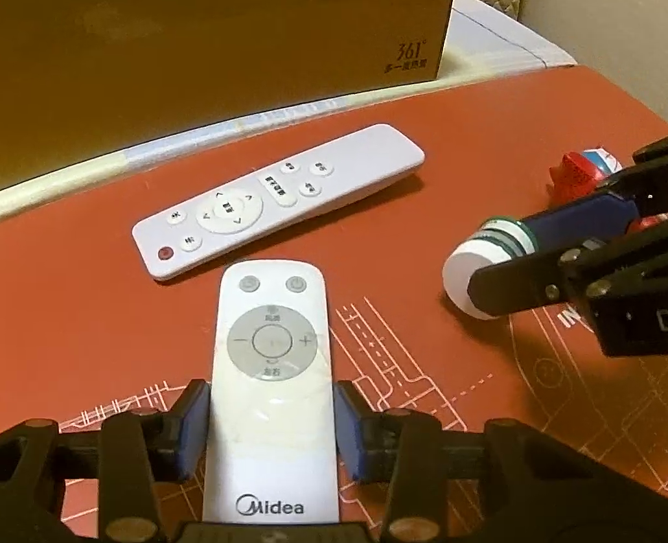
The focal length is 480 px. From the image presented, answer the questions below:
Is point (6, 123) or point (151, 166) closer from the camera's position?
point (6, 123)

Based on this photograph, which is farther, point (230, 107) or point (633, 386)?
point (230, 107)

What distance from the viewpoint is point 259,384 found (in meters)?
0.155

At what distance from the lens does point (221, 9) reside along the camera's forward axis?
0.218 m

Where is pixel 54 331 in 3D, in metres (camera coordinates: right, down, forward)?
(-0.116, 0.025, 0.177)

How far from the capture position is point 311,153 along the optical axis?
0.782 feet

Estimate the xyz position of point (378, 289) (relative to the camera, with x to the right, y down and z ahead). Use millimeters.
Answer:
(19, 8, 210)

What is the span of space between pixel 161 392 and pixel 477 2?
0.541 metres

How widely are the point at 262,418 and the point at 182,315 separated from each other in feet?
0.212

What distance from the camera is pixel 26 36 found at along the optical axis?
172 millimetres

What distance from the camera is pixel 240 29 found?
0.233 metres

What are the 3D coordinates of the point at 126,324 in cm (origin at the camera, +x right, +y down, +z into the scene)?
(-8.4, 2.2, 18.4)

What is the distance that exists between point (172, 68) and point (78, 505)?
0.694ft

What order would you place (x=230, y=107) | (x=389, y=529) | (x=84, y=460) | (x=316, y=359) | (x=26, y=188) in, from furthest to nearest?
(x=230, y=107) > (x=26, y=188) > (x=316, y=359) > (x=84, y=460) > (x=389, y=529)

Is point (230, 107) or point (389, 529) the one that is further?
point (230, 107)

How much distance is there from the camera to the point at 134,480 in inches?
2.76

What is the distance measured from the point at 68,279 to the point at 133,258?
32 millimetres

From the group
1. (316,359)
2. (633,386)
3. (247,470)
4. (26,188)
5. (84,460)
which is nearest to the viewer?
(84,460)

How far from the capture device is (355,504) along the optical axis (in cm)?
14.6

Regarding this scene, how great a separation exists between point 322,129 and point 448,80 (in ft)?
0.414

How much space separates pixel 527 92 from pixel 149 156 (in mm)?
292

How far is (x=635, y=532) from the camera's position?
0.053 m

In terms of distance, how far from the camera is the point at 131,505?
63 millimetres
